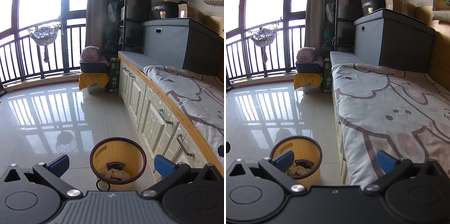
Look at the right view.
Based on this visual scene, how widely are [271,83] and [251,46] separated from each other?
810 mm

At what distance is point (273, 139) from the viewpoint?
929 millimetres

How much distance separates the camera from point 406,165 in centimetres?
7.3

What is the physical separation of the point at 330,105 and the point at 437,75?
104.9 cm

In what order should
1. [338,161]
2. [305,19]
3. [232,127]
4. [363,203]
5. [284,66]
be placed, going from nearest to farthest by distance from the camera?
[363,203], [338,161], [232,127], [305,19], [284,66]

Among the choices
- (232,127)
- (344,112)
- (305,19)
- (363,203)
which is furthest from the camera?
(305,19)

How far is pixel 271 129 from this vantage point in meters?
1.031

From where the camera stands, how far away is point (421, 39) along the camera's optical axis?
0.531m

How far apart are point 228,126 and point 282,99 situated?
745 millimetres

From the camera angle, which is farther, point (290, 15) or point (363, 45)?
point (290, 15)

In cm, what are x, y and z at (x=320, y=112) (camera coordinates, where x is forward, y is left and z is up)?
(126.3, 17.2, -0.4)

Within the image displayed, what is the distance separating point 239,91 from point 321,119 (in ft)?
5.844

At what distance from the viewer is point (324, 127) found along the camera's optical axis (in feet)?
3.547

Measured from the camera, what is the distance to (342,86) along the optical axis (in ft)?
1.415

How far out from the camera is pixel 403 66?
62.7 centimetres

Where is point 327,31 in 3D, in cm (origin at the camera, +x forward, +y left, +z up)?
(152.7, 13.5, 111.1)

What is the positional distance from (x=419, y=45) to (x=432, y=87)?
0.830 feet

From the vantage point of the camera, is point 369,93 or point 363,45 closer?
point 369,93

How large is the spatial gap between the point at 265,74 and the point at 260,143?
1560 millimetres

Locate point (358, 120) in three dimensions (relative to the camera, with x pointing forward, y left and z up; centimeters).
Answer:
(27.6, -4.5, -1.8)

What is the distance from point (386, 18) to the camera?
0.481 meters

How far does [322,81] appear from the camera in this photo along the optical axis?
5.076ft

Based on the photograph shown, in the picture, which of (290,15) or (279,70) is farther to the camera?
(279,70)
